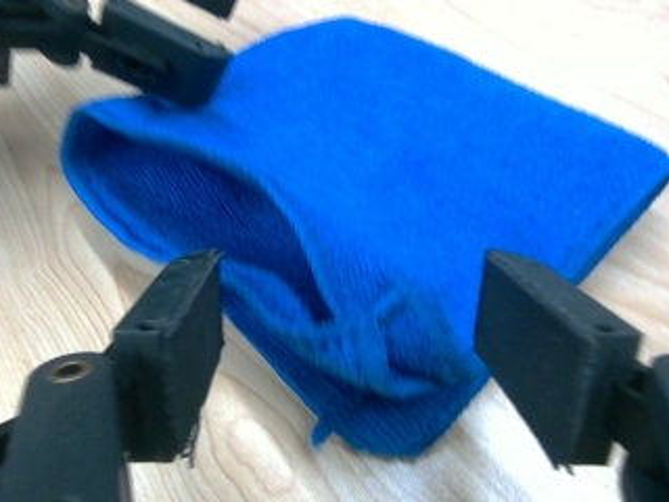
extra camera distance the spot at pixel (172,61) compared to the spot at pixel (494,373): 1.9 inches
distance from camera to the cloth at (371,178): 6.3 inches
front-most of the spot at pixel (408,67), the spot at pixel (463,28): The spot at pixel (408,67)
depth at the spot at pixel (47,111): 8.8 inches
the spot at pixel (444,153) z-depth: 6.5 inches
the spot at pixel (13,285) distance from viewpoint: 6.5 inches
